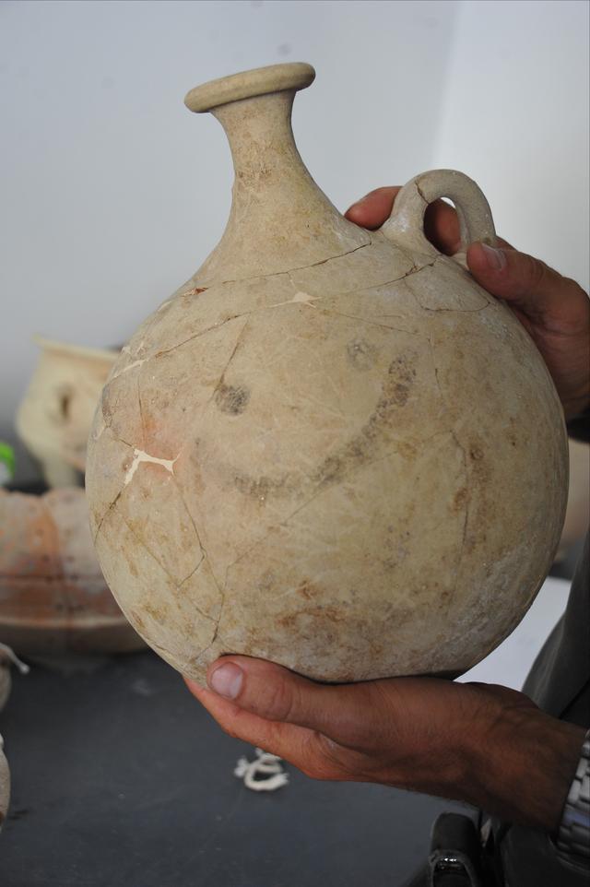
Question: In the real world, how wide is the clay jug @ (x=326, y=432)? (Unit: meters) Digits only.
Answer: 0.222

